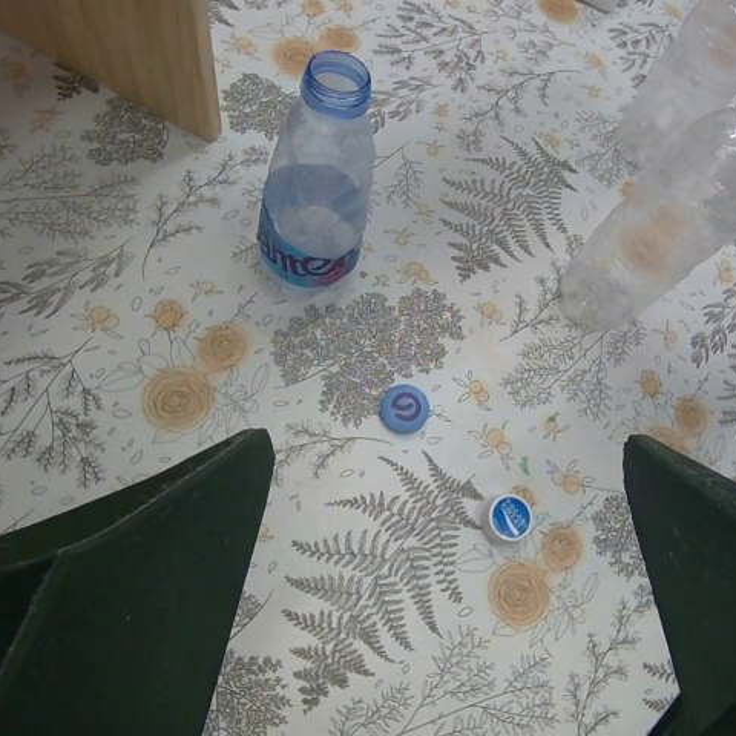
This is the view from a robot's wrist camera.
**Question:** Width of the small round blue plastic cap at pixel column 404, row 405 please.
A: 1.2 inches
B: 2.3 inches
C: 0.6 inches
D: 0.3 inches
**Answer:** A

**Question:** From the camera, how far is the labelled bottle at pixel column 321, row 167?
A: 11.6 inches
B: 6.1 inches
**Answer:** A

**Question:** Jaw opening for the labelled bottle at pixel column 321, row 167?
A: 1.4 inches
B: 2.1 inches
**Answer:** B

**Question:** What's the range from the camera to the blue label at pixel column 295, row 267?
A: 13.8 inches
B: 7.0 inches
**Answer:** A

